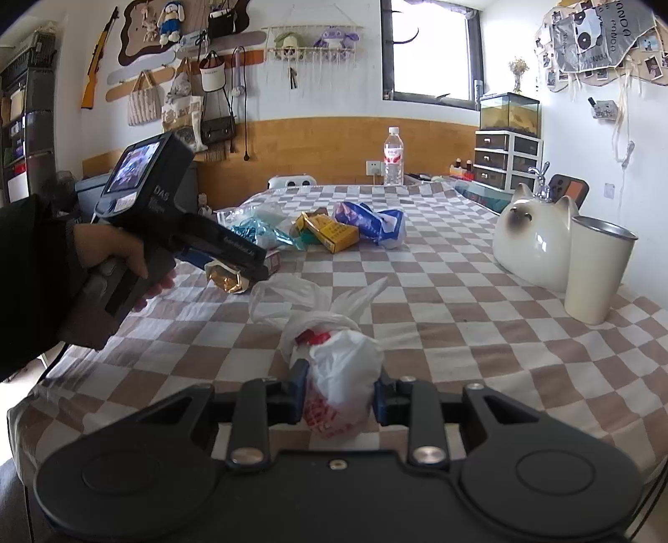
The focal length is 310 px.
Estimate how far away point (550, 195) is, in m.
0.340
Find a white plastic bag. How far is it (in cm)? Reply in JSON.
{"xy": [355, 370], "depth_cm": 12.0}
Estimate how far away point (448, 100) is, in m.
1.556
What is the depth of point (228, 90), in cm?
143.3
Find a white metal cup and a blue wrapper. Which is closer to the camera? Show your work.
White metal cup: pixel (601, 246), depth ≈ 21.8 cm
Blue wrapper: pixel (381, 227), depth ≈ 44.5 cm
Compare the depths: 21.8 < 44.5
Closer to the camera: white metal cup
